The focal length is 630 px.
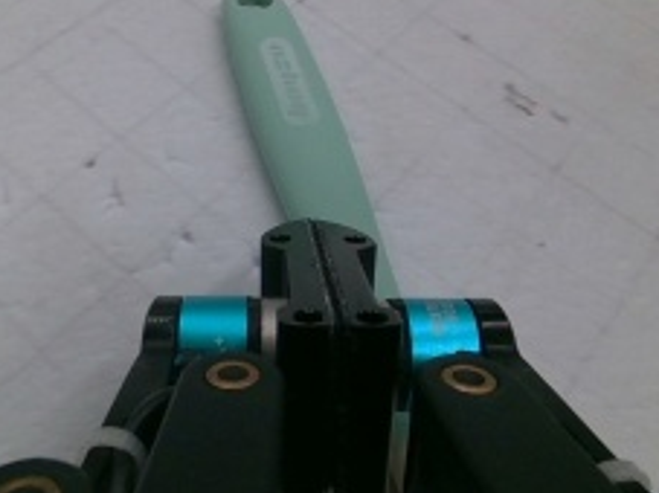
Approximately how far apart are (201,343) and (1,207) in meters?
0.059

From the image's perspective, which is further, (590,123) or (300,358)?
(590,123)

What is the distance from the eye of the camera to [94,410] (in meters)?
0.098

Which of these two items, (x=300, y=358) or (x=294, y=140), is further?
(x=294, y=140)

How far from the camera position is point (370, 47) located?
0.150 m

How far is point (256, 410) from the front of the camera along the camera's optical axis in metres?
0.064

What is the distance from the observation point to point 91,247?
4.40 inches

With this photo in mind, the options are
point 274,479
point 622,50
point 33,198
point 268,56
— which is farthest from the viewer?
point 622,50

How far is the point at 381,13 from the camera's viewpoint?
0.156 meters

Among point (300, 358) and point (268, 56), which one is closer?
point (300, 358)

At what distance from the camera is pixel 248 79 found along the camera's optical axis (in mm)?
133

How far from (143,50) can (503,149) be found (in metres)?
0.082

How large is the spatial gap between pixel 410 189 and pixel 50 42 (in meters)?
0.085

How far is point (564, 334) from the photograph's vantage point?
12.1cm

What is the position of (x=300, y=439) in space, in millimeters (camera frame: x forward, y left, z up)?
(78, 4, -24)

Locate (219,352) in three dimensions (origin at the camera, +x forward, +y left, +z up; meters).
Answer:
(0.080, 0.014, -0.014)

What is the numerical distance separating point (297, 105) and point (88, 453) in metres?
0.085

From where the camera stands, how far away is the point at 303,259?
3.53 inches

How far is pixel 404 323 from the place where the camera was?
8.4 cm

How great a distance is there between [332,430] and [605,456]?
30 mm

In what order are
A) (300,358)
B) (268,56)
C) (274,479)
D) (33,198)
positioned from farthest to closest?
(268,56)
(33,198)
(300,358)
(274,479)

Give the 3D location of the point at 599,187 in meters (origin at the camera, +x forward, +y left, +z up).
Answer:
(0.140, -0.056, 0.013)

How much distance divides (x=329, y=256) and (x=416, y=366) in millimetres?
20
